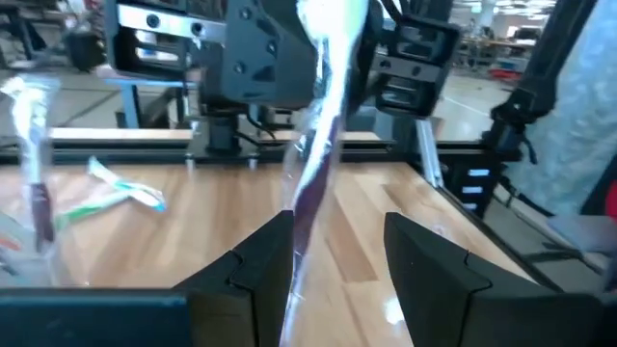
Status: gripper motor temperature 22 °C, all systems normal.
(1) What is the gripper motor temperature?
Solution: The gripper motor temperature is 22 °C.
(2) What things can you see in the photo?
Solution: I can see black gripper fingers, slim items in clear plastic wrapping, a wooden tabletop, and black robot equipment.
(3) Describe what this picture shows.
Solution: A black two-fingered gripper is over a wooden table with slim plastic-wrapped items, and black robot equipment and a large indoor workspace are behind it.
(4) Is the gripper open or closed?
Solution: The gripper is open, with a gap between its two fingers.
(5) depth check: point column 142, row 51 beyond the wrapped toothbrush seen at column 323, row 126? Reply YES or NO.
Solution: YES
